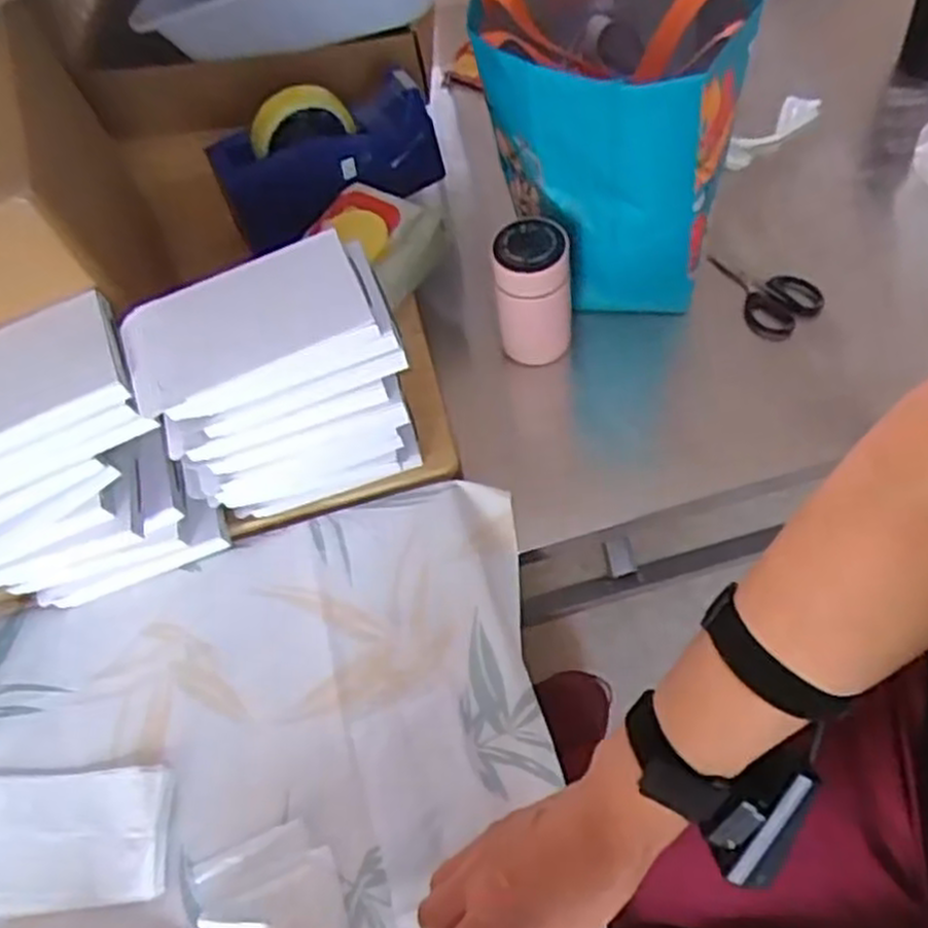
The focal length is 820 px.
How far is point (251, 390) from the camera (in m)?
0.55
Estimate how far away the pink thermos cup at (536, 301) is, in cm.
71.4
